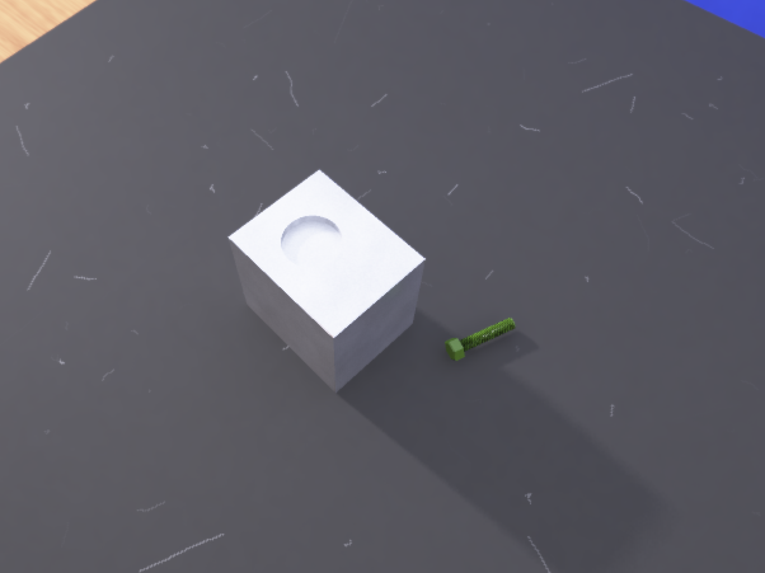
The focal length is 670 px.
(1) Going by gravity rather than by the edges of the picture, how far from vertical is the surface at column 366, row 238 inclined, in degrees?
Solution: Roughly 90 degrees
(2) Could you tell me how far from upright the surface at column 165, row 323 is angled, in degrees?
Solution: Roughly 90 degrees
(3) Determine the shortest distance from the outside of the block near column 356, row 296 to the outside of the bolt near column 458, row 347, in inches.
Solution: Roughly 0.7 inches
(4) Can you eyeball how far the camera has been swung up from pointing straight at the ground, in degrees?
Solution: Roughly 29 degrees
